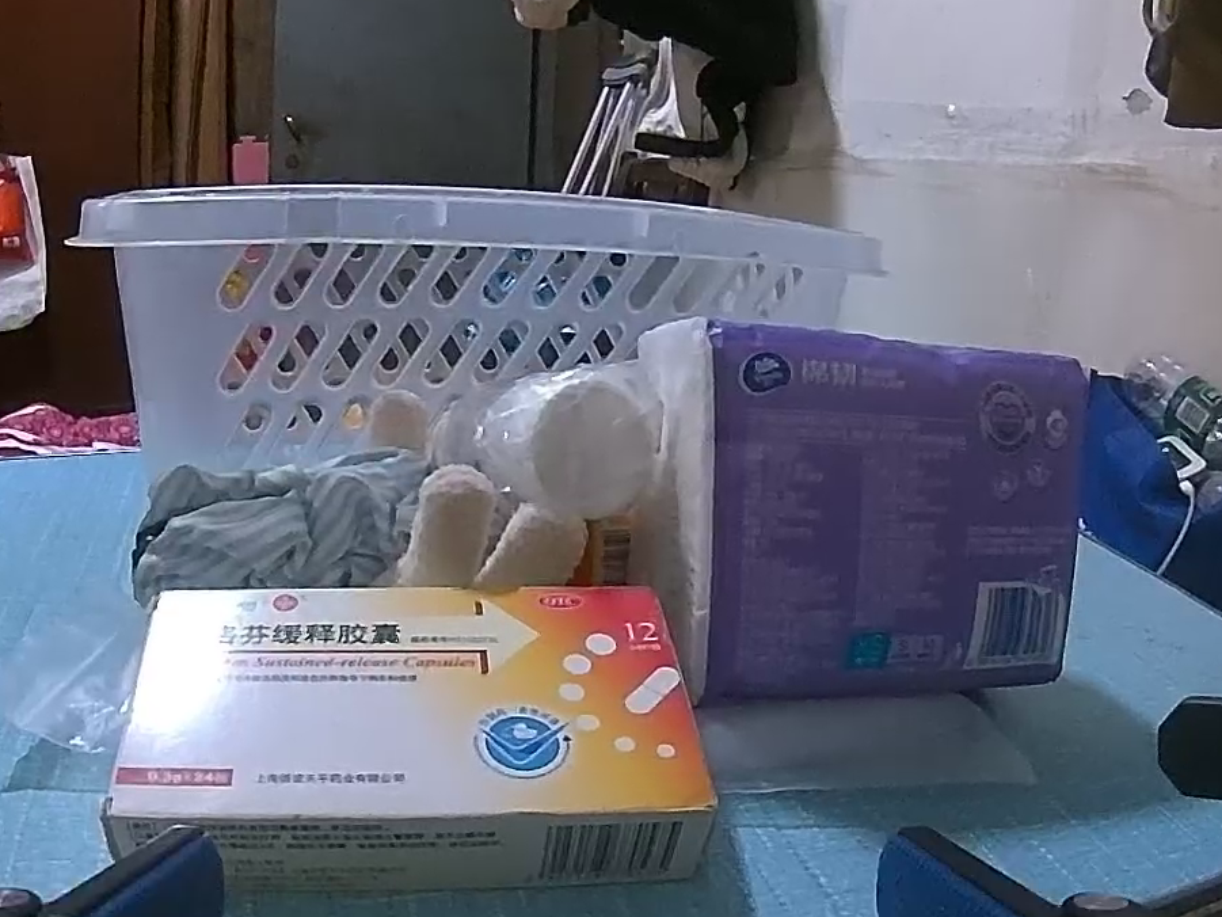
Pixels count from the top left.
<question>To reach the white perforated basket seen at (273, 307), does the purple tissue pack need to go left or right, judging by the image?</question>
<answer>left</answer>
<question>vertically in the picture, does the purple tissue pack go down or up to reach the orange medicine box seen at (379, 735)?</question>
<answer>down</answer>
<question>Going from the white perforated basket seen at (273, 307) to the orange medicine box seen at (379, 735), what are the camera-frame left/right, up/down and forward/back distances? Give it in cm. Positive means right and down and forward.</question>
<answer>[4.9, 11.9, -8.5]</answer>
